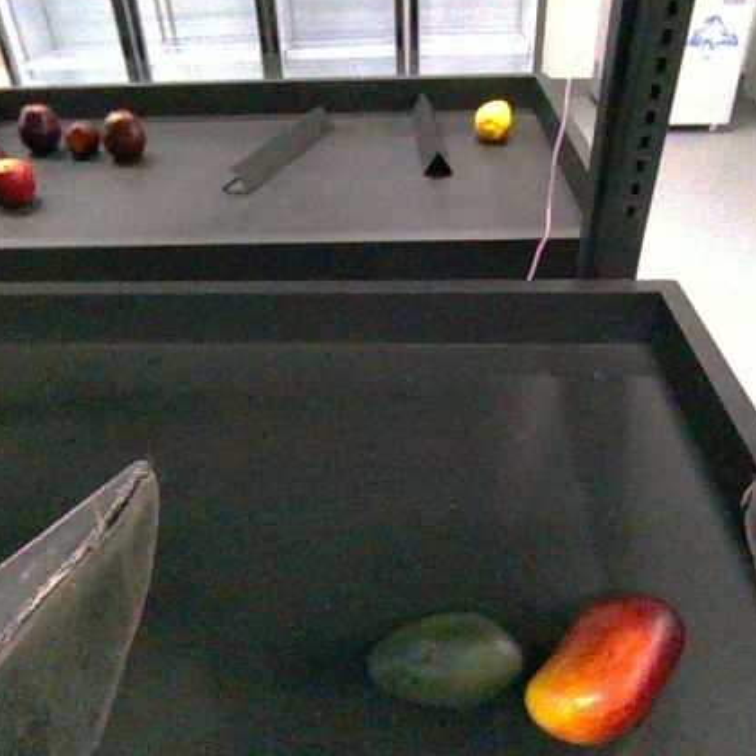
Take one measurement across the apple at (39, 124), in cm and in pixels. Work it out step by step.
Actual size ≈ 9.2 cm
Edges: (39, 105), (39, 155)
Size in pixels = 155 - 105 = 50 px
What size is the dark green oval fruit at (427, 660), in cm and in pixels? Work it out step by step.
Actual size ≈ 9.8 cm
Edges: (369, 660), (521, 660)
Size in pixels = 521 - 369 = 152 px
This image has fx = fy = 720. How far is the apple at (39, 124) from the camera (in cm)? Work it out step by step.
Depth = focal length · actual size / size in pixels = 720 · 9.2 / 50 = 132.5 cm
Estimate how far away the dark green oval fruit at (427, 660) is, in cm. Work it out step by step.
Depth = focal length · actual size / size in pixels = 720 · 9.8 / 152 = 46.4 cm
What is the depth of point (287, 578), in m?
0.550
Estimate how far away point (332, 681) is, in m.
0.478
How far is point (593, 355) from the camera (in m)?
0.798
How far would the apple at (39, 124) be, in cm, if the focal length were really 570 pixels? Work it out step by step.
Depth = focal length · actual size / size in pixels = 570 · 9.2 / 50 = 104.9 cm
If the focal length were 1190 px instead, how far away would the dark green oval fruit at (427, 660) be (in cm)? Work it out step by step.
Depth = focal length · actual size / size in pixels = 1190 · 9.8 / 152 = 76.7 cm
